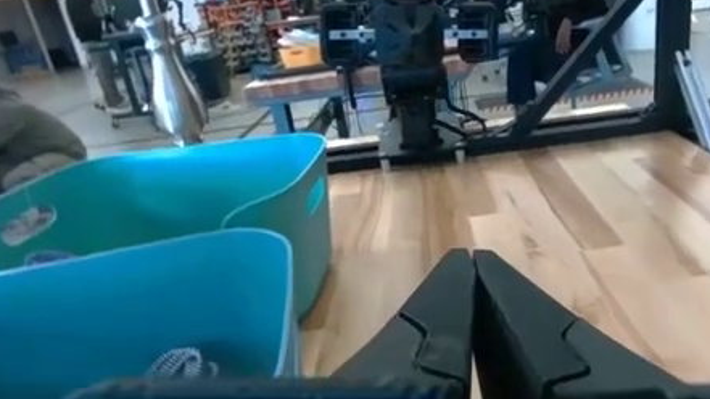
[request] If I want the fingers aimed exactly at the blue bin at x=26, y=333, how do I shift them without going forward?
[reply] 243 mm left and 125 mm down.
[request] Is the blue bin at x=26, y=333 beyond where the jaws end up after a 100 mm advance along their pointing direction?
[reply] Yep
